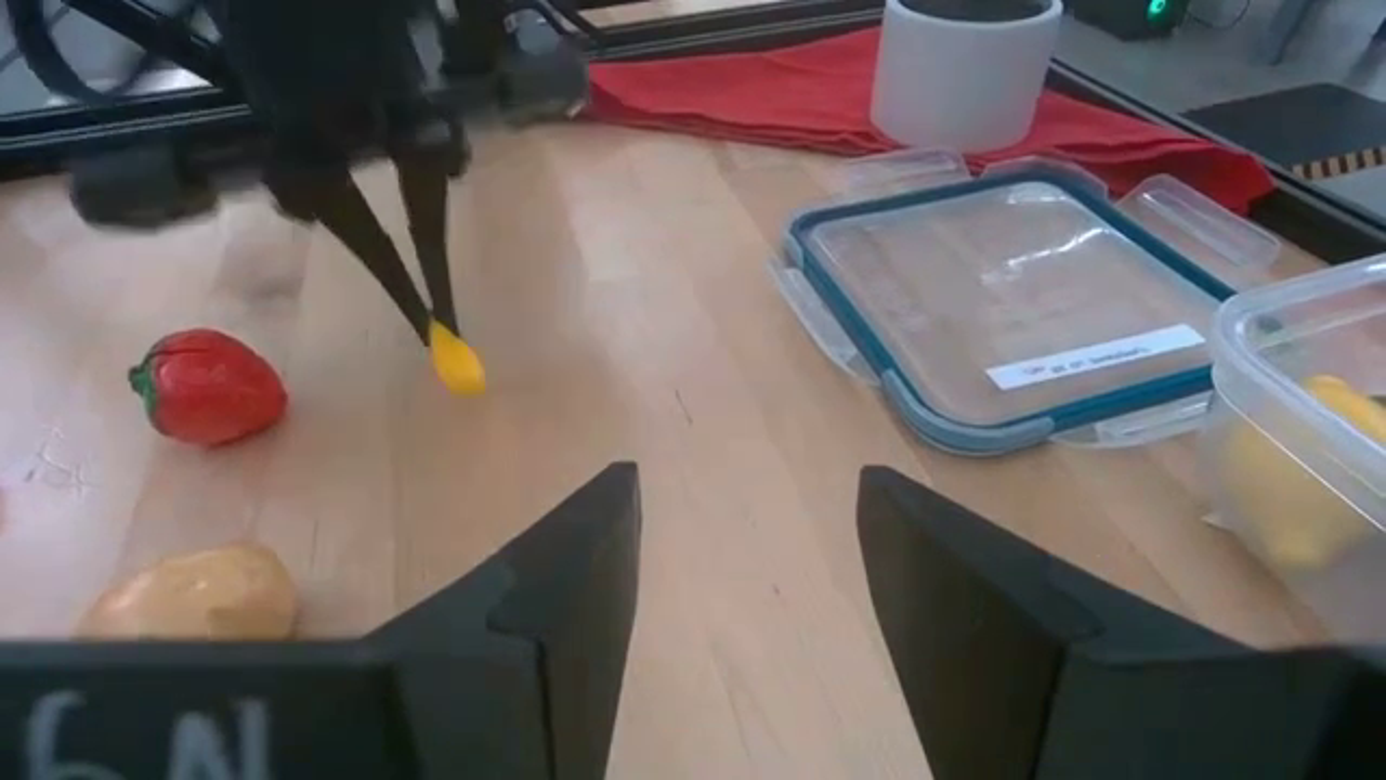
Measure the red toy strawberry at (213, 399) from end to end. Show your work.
Actual span ≈ 4.6 cm
Edges: (180, 332), (234, 440)
Span in the image = sqrt((234 - 180)^2 + (440 - 332)^2) = 121 px
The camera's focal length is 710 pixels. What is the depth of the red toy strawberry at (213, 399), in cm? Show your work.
Depth = focal length * actual span / span in the image = 710 * 4.6 / 121 = 27.0 cm
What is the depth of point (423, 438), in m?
0.278
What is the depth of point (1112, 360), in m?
0.284
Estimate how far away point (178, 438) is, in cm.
27.1
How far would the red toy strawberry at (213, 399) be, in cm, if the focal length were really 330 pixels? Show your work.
Depth = focal length * actual span / span in the image = 330 * 4.6 / 121 = 12.5 cm
